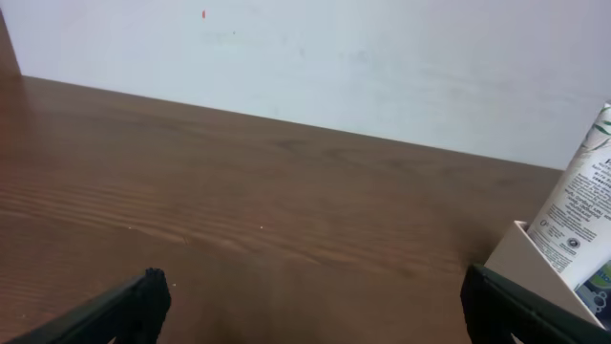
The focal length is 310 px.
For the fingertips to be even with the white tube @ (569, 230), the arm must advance 0.122m.
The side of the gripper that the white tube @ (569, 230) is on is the right.
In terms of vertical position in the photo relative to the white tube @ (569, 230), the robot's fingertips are further down.
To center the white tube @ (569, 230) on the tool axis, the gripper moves 0.202m right and 0.072m down.
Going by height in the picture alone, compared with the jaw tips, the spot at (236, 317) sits lower.
